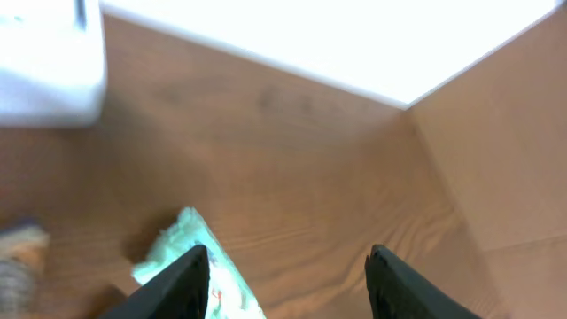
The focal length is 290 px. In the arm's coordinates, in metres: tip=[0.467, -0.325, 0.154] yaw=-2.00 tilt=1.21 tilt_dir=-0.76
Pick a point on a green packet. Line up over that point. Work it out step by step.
Green packet: at (182, 235)
Spot straight below the gripper: (130, 313)
Error right in the picture ≈ 0.012 m
Error up in the picture ≈ 0.051 m
Picture right, in the arm's axes = (cos(yaw), sin(yaw)) = (cos(-2.00), sin(-2.00)) = (-0.416, -0.909)
Picture up, in the arm's axes = (-sin(yaw), cos(yaw)) = (0.909, -0.416)
Move = error right · picture right + error up · picture up = 0.012 · (-0.416, -0.909) + 0.051 · (0.909, -0.416) = (0.041, -0.032) m
Goal = tip + move = (0.467, -0.325) + (0.041, -0.032) = (0.508, -0.357) m
Length of the move = √(0.041² + (-0.032)²) = 0.052 m
Lined up to begin with (within 0.02 m)? 0.052 ≥ 0.02, so no
